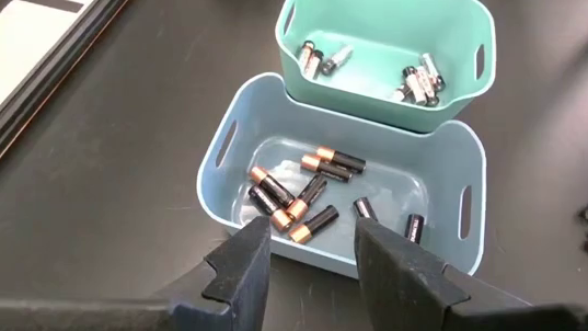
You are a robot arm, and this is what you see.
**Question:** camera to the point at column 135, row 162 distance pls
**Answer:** 33.9 cm

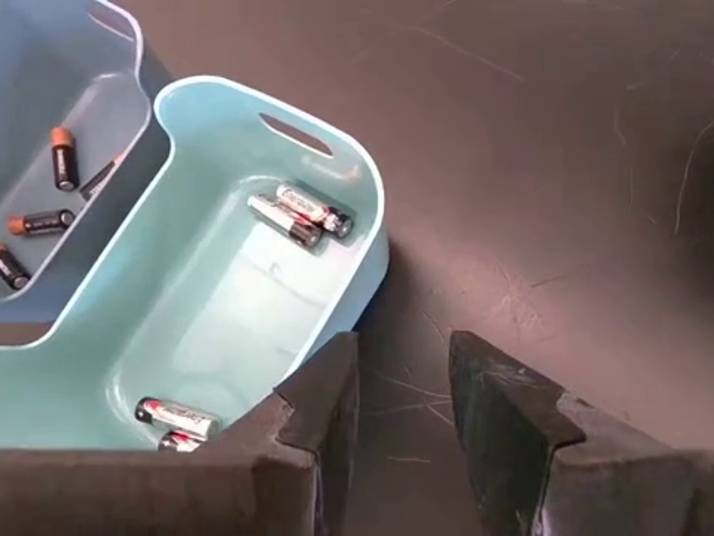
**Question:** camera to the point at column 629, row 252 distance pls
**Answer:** 24.1 cm

